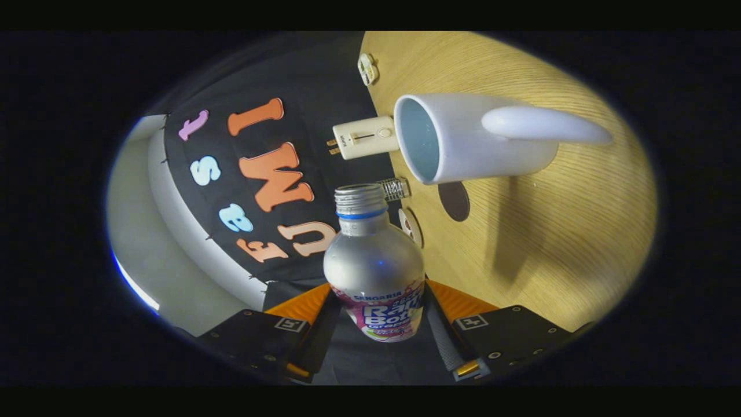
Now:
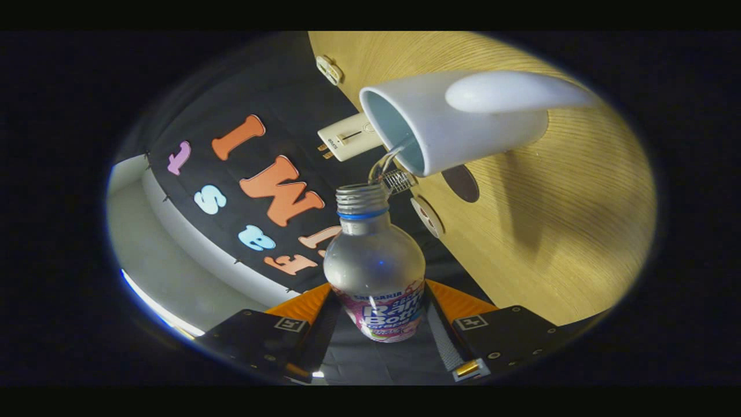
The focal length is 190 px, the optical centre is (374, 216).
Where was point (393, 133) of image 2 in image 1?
[413, 141]
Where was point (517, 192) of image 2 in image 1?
[504, 216]
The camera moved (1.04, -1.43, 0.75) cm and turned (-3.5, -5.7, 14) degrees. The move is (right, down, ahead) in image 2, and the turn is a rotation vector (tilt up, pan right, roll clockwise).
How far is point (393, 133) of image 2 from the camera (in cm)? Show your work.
In image 1: (413, 141)
Lens distortion: too large to triangulate
Depth ≈ 9.8 cm
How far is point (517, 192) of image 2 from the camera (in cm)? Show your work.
In image 1: (504, 216)
Lens distortion: too large to triangulate
Depth ≈ 10.8 cm
